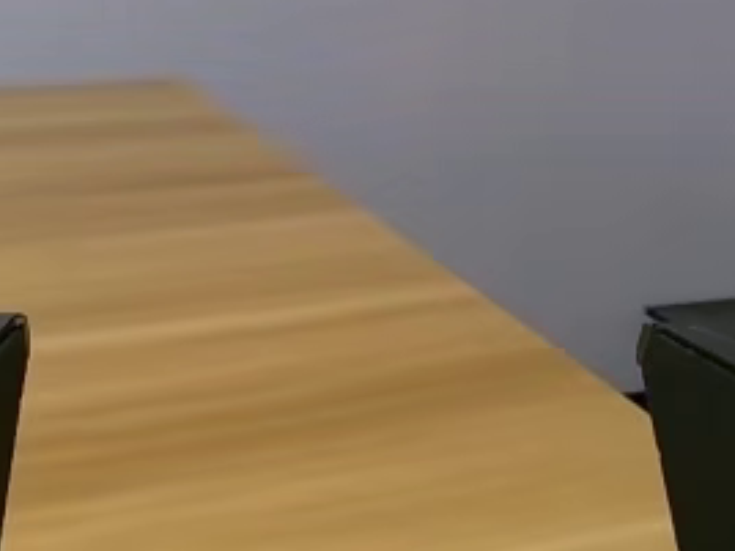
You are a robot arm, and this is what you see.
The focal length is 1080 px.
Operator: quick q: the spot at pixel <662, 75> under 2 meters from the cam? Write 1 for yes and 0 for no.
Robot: 1
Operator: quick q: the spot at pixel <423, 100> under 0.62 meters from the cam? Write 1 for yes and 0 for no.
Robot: 0
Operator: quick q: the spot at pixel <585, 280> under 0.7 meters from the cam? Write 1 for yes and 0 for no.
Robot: 0
